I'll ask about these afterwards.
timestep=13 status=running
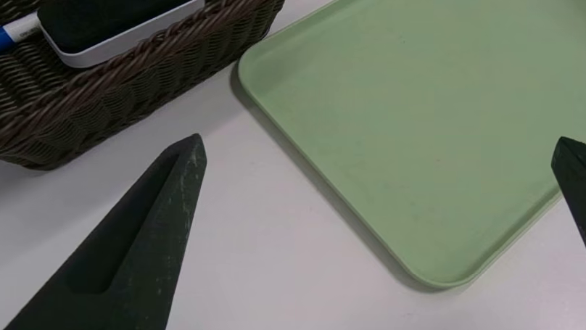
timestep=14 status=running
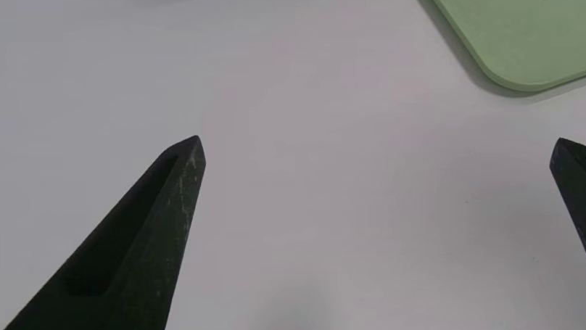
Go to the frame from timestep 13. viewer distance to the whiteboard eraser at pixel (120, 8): 39.7 centimetres
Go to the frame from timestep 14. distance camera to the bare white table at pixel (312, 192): 31.1 centimetres
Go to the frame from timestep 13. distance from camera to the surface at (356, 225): 35.6 centimetres
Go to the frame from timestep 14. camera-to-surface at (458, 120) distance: 32.0 centimetres
